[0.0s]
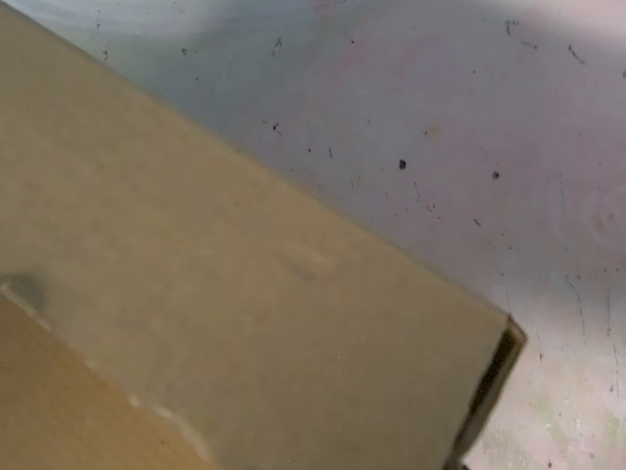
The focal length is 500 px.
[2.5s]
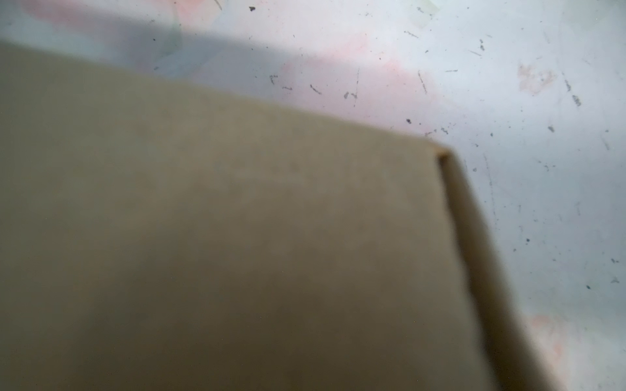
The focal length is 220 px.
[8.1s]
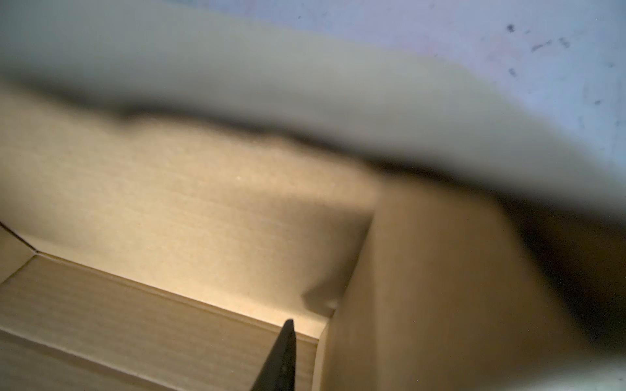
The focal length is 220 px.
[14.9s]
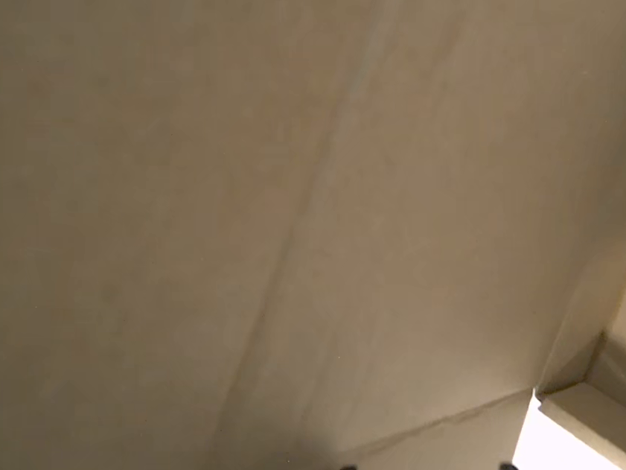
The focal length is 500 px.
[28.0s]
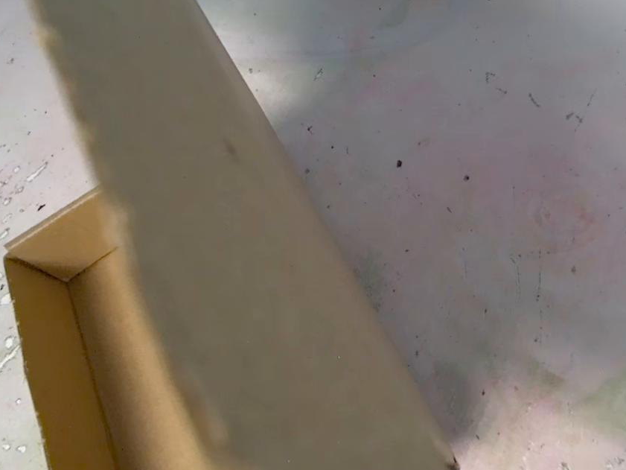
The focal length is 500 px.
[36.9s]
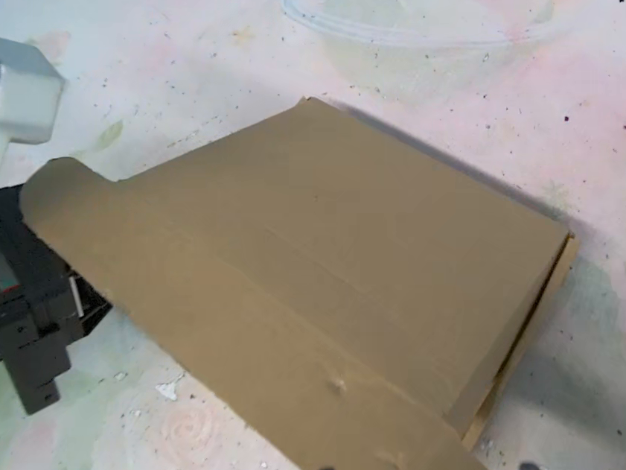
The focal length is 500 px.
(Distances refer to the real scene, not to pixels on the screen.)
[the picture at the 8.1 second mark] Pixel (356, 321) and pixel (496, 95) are 134 millimeters apart.
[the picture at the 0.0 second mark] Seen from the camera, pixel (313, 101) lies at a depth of 235 millimeters.
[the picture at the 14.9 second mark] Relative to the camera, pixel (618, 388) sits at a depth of 186 millimeters.
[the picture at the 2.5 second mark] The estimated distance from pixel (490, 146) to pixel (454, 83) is 50 millimeters.
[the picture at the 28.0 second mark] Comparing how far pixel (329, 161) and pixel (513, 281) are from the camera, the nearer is pixel (513, 281).
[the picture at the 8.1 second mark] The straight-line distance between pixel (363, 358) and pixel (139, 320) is 142 millimeters.
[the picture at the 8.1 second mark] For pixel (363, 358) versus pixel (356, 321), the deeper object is pixel (356, 321).
